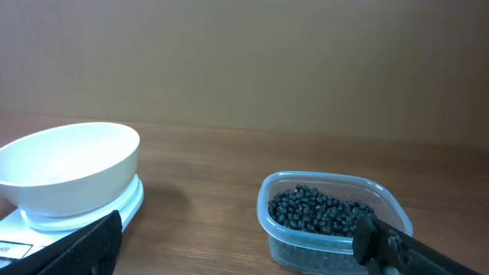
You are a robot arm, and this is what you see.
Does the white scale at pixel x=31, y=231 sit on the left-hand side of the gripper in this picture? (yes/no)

yes

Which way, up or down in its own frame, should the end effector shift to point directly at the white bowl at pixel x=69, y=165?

You'd move down.

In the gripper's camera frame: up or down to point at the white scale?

Head down to aim at the white scale.

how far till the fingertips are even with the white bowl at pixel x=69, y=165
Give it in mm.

I'd say 251 mm.

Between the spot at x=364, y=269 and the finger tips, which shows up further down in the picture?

In the picture, the spot at x=364, y=269 appears further down.

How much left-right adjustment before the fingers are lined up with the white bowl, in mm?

Estimate: 267 mm left.

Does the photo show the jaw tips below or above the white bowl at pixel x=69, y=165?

The jaw tips appear below the white bowl at pixel x=69, y=165 in the photo.

